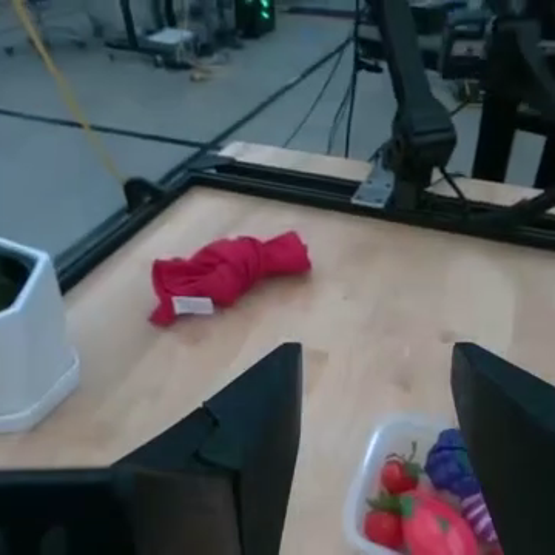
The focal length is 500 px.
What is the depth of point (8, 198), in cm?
265.8
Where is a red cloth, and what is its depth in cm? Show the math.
Position in the image: (233, 262)
Edge pixels: (158, 294), (306, 246)
Size in pixels = √((306 − 158)² + (294 − 246)²) = 156 px
Actual size ≈ 19.4 cm
Distance from the camera = focal length × actual size / size in pixels = 500 × 19.4 / 156 = 62.2 cm
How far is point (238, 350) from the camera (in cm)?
56.4
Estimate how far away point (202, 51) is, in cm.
450.8
